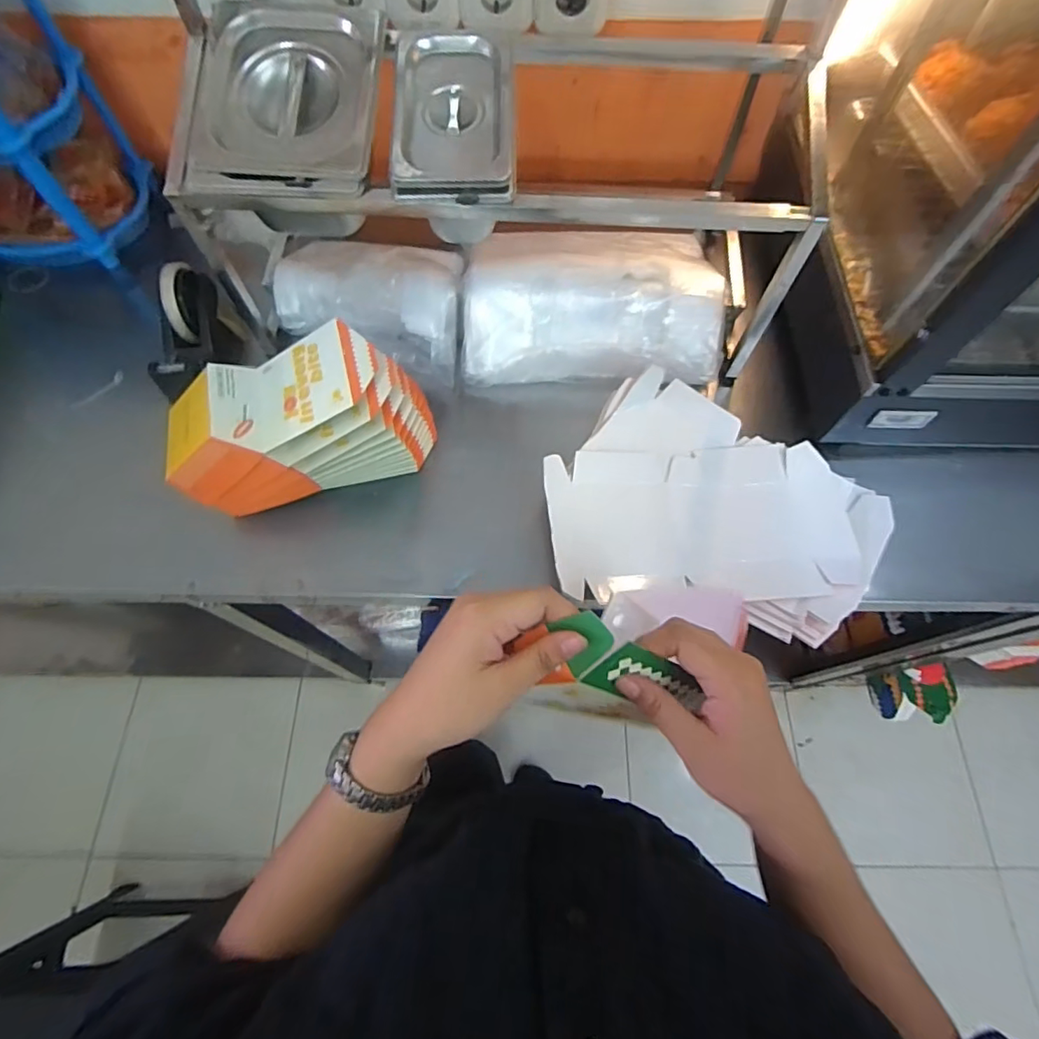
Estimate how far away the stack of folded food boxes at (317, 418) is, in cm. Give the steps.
Opposite edges: (165, 474), (429, 405)
Physical size ≈ 29.0 cm
Size in the image = √((429 - 165)² + (474 - 405)²) = 273 px
Focal length ≈ 550 px
Distance = focal length · physical size / size in the image = 550 · 29.0 / 273 = 58.4 cm
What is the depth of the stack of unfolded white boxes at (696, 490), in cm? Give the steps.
Opposite edges: (544, 457), (854, 611)
Physical size ≈ 37.3 cm
Size in the image = √((854 - 544)² + (611 - 457)²) = 346 px
Distance = focal length · physical size / size in the image = 550 · 37.3 / 346 = 59.3 cm
